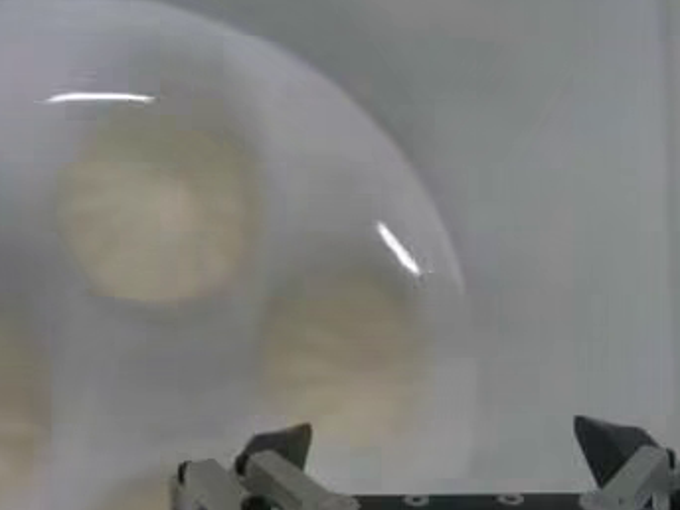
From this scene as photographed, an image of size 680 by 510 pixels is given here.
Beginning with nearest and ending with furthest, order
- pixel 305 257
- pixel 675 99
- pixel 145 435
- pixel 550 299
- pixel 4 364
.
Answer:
pixel 4 364
pixel 145 435
pixel 305 257
pixel 550 299
pixel 675 99

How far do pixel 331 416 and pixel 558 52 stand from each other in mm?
278

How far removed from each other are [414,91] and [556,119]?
110 millimetres

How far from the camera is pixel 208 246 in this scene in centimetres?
30.2

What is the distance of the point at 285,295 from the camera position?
316mm

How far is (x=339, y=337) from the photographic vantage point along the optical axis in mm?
325

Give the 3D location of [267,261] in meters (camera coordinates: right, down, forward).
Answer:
(-0.033, 0.004, 0.314)

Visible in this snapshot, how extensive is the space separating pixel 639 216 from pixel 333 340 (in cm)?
25.4

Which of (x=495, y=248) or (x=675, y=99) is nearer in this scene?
(x=495, y=248)

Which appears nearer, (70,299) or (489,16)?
(70,299)

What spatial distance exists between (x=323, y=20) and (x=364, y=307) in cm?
15.0

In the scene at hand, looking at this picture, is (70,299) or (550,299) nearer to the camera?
(70,299)

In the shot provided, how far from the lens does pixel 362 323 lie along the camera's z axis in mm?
331

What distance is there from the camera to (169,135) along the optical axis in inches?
11.69

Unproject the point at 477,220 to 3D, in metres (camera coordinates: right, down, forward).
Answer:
(0.081, -0.020, 0.377)

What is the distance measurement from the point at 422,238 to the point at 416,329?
48 mm

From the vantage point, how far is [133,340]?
286 mm

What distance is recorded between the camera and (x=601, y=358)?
0.41 m

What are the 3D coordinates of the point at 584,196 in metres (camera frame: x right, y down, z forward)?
(0.162, -0.039, 0.419)

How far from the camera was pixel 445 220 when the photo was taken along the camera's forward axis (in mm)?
367

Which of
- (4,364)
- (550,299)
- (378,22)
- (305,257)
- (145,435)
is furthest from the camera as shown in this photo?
(550,299)

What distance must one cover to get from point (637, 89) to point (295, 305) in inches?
12.07

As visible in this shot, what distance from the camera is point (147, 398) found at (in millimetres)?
286
